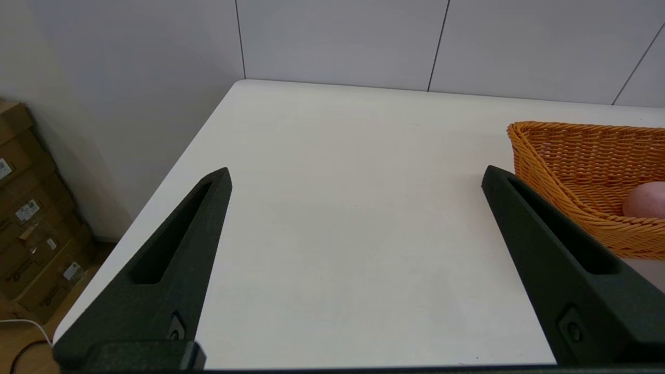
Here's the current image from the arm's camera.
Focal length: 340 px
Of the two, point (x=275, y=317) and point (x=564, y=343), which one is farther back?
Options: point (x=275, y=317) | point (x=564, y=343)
point (x=275, y=317)
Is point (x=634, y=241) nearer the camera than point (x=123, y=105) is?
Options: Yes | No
Yes
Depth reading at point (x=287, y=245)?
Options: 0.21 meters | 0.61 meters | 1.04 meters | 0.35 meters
0.35 meters
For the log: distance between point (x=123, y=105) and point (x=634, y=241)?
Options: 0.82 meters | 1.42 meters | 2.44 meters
0.82 meters
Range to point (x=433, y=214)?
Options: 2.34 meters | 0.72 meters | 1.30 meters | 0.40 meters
0.40 meters
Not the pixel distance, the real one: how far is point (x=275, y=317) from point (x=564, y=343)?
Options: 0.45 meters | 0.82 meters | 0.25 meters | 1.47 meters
0.25 meters
